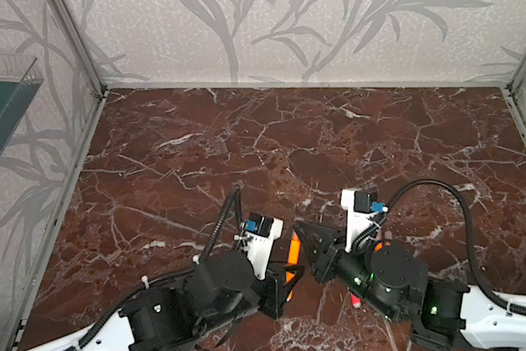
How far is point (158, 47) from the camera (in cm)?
118.3
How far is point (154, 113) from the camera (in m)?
1.186
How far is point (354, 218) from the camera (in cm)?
65.0
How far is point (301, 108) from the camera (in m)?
1.192
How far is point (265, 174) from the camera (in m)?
1.053
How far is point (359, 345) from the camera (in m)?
0.812
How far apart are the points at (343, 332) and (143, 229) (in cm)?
47.4
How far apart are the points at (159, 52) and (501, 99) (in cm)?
95.7
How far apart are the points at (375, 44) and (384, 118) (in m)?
0.201
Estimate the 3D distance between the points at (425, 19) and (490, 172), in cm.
41.3
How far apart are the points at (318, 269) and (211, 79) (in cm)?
76.2
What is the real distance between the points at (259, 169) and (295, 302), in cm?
32.6
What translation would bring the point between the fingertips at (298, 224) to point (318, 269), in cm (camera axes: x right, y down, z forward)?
2.9, 4.9, -7.6
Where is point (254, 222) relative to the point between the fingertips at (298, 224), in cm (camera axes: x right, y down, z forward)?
-6.7, -2.0, -7.0
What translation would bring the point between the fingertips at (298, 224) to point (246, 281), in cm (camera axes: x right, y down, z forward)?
-6.8, 3.3, -17.0
